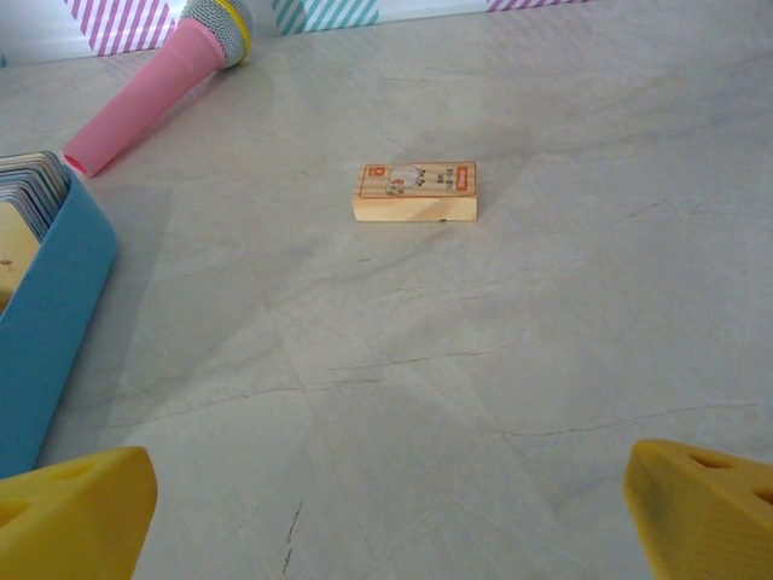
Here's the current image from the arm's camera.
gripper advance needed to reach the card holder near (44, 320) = 0.09 metres.
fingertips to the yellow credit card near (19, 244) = 0.20 metres.
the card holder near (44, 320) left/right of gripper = Left.
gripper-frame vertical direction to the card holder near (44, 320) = Down.
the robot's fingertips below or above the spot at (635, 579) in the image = Above.
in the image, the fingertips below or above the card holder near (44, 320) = Below.
